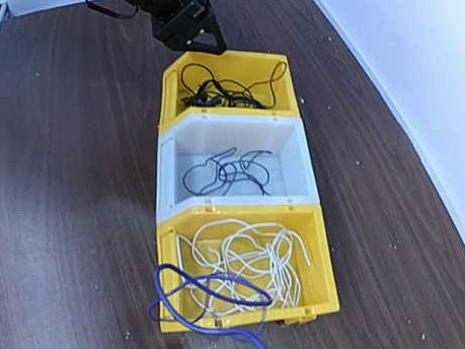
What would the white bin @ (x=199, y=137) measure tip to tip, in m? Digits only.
0.182
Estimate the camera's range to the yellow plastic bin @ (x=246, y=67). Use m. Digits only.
0.484
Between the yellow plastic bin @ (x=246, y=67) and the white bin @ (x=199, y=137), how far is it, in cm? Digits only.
14.1
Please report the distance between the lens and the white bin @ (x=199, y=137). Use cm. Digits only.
42.2
